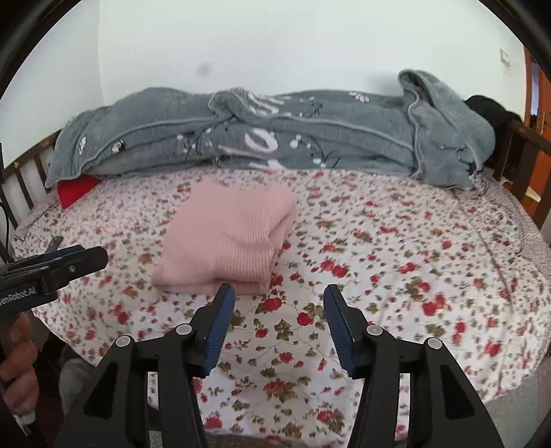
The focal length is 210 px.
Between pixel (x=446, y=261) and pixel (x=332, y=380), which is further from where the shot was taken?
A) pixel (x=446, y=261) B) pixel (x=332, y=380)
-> A) pixel (x=446, y=261)
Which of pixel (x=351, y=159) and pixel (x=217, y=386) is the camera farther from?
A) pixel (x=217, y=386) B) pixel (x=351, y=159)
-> B) pixel (x=351, y=159)
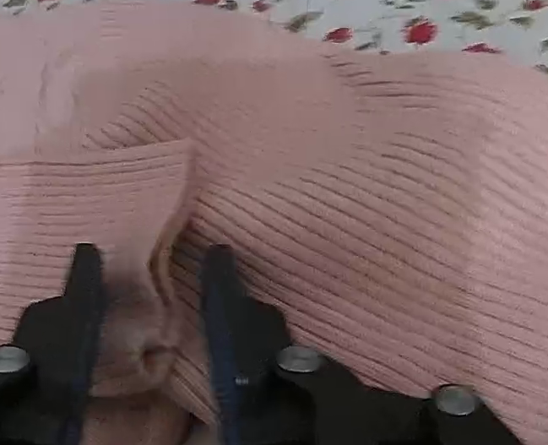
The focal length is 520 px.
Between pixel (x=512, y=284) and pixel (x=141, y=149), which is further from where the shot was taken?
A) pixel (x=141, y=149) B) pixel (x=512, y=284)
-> A) pixel (x=141, y=149)
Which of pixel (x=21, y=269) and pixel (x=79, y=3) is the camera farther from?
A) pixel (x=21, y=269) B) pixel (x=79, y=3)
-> B) pixel (x=79, y=3)
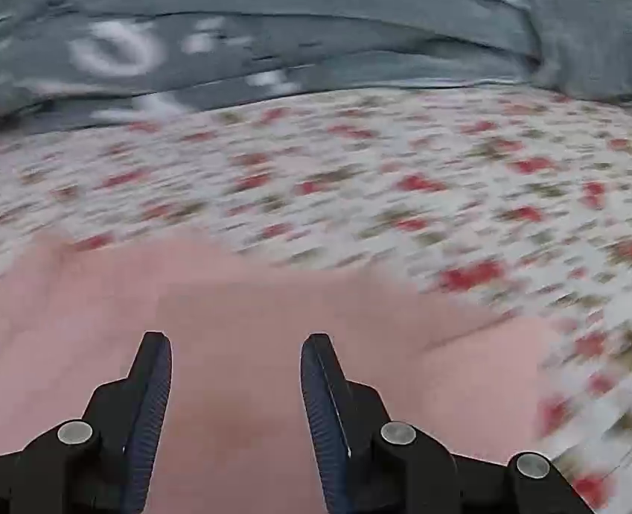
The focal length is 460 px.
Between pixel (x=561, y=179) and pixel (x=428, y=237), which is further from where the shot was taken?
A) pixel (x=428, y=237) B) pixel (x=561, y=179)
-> B) pixel (x=561, y=179)
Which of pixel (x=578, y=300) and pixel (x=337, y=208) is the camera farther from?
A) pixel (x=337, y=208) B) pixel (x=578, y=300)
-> A) pixel (x=337, y=208)
